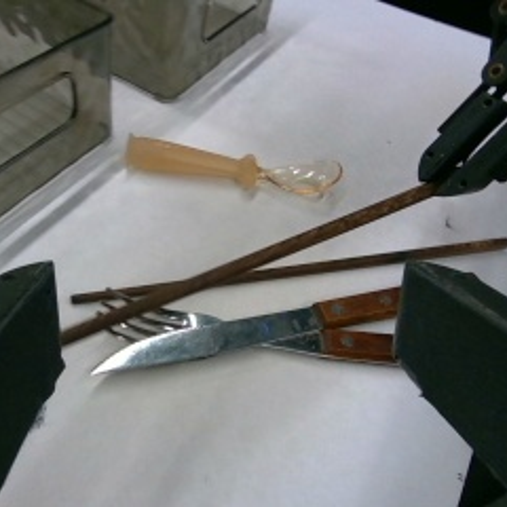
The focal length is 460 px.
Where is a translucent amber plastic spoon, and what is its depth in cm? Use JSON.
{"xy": [157, 155], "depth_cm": 26.9}
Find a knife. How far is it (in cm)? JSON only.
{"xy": [303, 330], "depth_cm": 21.5}
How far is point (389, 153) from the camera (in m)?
0.312
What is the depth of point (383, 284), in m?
0.246
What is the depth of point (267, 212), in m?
0.268
